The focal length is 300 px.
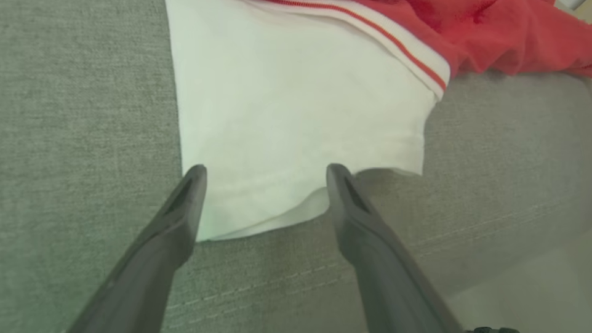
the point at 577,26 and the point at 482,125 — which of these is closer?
the point at 482,125

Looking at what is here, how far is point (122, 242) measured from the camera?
9.7 cm

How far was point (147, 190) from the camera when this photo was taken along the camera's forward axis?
0.343 ft

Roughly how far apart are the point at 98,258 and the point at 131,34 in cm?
8.8

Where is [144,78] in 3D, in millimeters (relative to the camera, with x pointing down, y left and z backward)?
(-35, 60, -112)

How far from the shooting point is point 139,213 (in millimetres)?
101

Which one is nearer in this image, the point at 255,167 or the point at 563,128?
the point at 255,167

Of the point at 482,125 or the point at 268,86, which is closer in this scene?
the point at 268,86

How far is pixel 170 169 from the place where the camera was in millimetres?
110

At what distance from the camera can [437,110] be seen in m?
0.186

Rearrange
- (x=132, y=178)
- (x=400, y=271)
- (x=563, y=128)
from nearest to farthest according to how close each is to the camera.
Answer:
(x=400, y=271) → (x=132, y=178) → (x=563, y=128)

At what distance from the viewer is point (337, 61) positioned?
0.496 feet

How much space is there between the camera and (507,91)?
0.223 metres

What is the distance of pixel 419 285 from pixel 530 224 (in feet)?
0.614

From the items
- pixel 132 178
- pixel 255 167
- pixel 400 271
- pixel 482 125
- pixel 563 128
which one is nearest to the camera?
pixel 400 271

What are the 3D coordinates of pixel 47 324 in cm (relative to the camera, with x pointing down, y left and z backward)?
(5.0, 7.7, -8.2)

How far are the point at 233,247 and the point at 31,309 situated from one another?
67 mm

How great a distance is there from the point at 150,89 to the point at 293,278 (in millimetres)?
97

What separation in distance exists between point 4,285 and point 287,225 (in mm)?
96

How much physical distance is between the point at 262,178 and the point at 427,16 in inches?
5.54

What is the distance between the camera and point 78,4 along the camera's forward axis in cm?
10.9

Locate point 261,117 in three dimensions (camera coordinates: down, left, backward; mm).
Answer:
(-21, 15, -130)

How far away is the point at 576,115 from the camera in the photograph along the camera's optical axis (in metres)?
0.259
